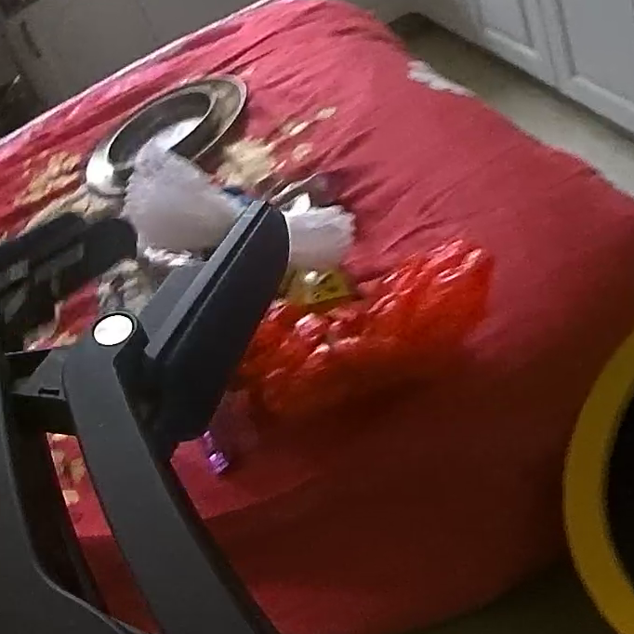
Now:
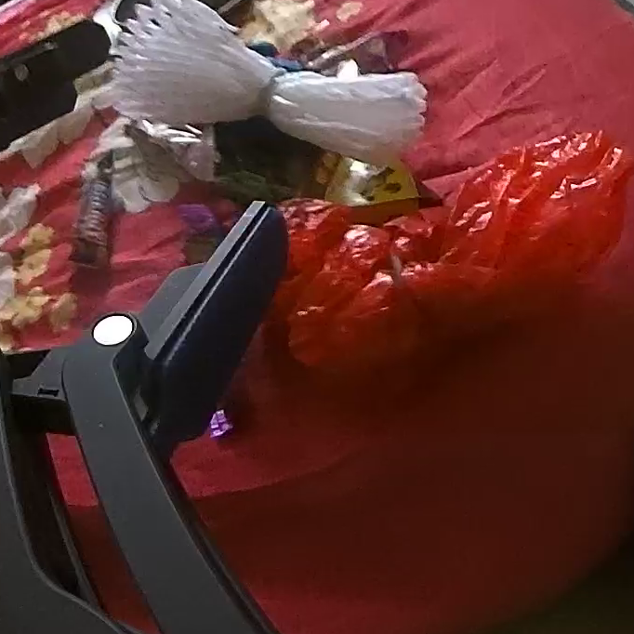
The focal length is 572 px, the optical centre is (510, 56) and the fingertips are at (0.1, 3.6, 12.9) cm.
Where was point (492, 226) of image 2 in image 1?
[393, 310]
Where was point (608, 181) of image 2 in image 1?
[468, 276]
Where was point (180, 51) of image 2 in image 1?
[171, 197]
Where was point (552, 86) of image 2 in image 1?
[453, 205]
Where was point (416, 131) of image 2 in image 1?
[348, 248]
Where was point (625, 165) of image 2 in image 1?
[481, 263]
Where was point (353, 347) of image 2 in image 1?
[305, 395]
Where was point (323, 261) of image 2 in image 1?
[283, 339]
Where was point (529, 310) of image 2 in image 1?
[426, 371]
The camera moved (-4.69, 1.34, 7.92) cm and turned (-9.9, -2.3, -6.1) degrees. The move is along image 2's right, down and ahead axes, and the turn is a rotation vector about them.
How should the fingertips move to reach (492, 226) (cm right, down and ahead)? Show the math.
In image 1: (393, 310)
Lens distortion: too large to triangulate
Depth ≈ 17.3 cm
Right of the camera ≈ -0.5 cm
Down from the camera ≈ 5.3 cm
From the fingertips = (right, down, depth) - fingertips = (-0.5, 5.3, 17.3) - (0.1, 3.6, 12.9) = (-0.6, 1.7, 4.4) cm
Would closing now pinch that exact spot? no
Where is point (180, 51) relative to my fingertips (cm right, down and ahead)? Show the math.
In image 1: (171, 197)
Lens distortion: too large to triangulate
Depth ≈ 21.6 cm
Right of the camera ≈ -14.2 cm
Down from the camera ≈ -0.2 cm
From the fingertips = (right, down, depth) - fingertips = (-14.2, -0.2, 21.6) - (0.1, 3.6, 12.9) = (-14.3, -3.8, 8.7) cm
Would closing now pinch that exact spot? no
